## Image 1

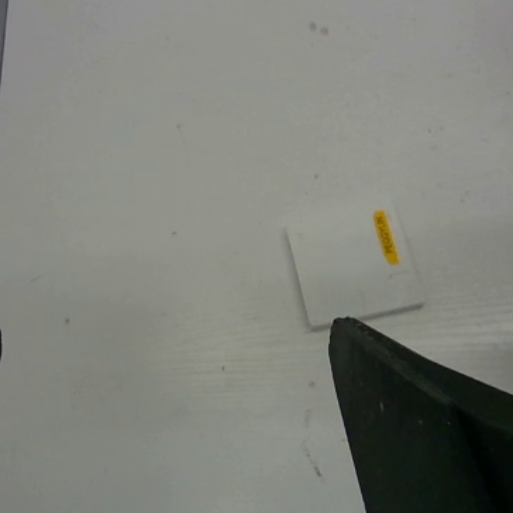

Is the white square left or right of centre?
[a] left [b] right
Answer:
[b]
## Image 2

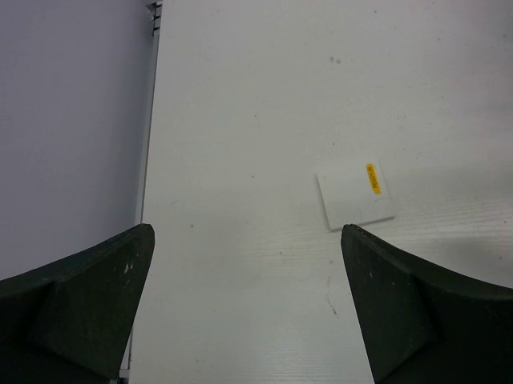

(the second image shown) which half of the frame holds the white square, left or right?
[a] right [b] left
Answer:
[a]
